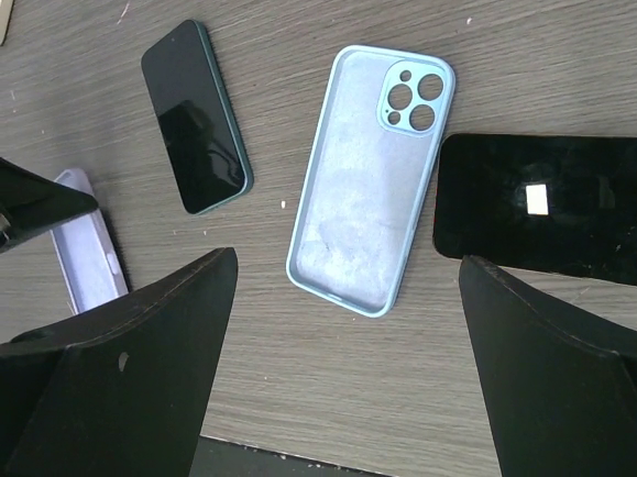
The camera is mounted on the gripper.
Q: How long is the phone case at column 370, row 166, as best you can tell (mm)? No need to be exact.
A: 168
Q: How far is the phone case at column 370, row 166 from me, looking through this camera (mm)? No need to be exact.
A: 281
